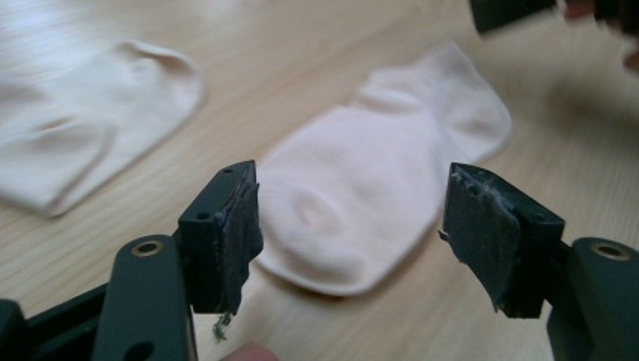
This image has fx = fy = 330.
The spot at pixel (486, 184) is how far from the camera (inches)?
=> 3
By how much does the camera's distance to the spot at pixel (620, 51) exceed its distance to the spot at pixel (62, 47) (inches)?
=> 4
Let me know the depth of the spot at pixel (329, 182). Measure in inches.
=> 6
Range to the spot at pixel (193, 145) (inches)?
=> 7
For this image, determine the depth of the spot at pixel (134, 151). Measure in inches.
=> 6
